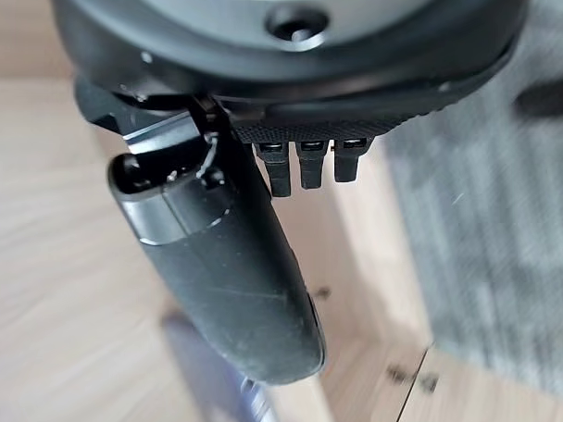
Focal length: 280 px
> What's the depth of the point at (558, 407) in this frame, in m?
0.52
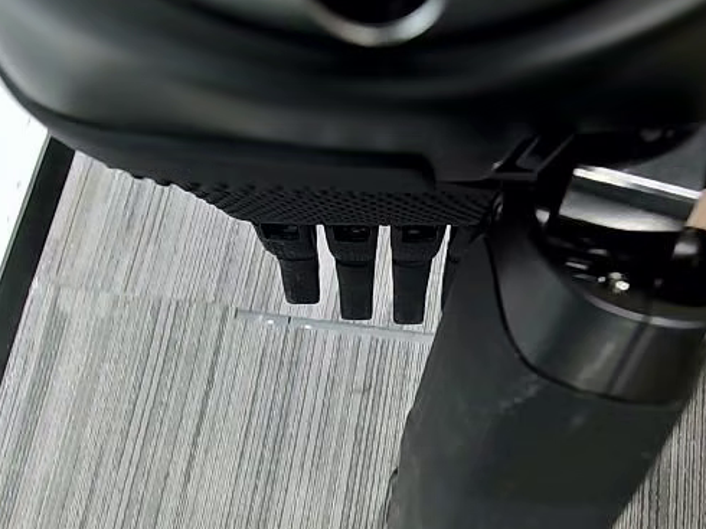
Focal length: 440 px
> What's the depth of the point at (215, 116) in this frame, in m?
0.05
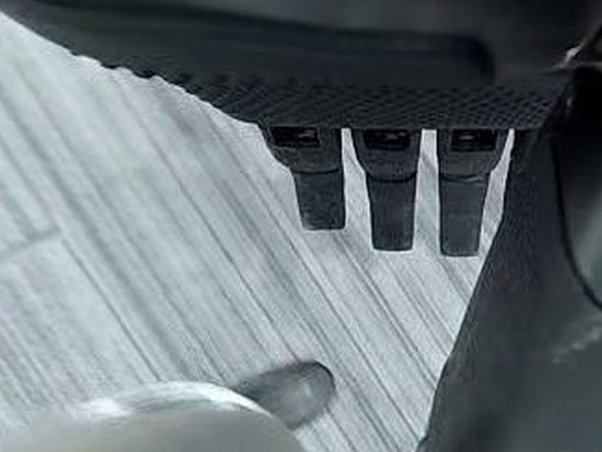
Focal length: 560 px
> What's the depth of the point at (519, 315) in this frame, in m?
0.06
